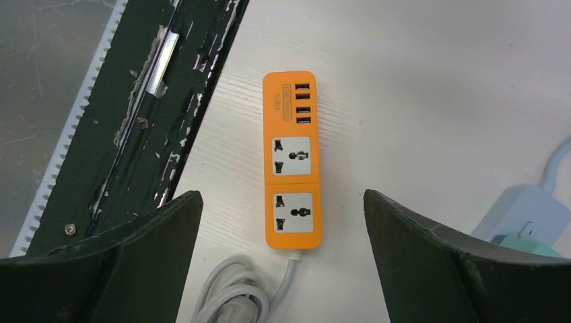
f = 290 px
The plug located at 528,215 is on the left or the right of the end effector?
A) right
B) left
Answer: A
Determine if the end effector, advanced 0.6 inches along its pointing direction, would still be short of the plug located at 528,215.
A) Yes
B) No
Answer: A
